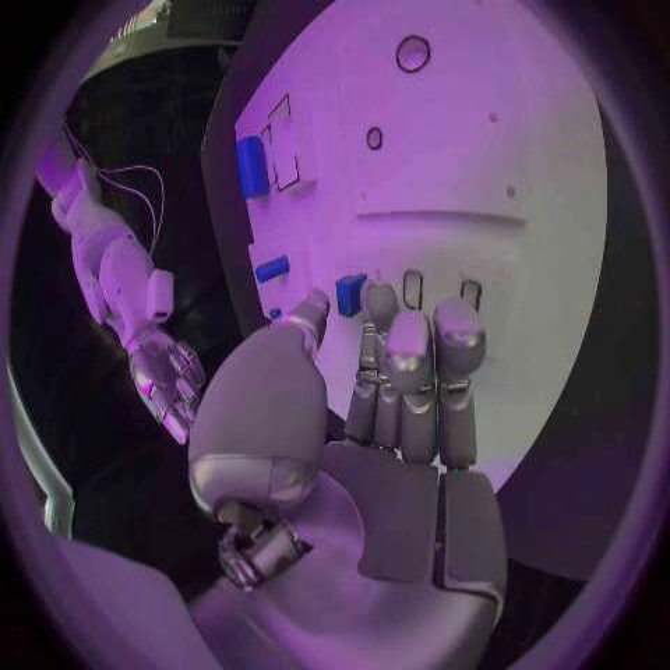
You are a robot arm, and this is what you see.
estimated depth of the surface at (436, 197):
88 mm.
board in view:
Yes.
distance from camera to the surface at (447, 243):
97 mm.
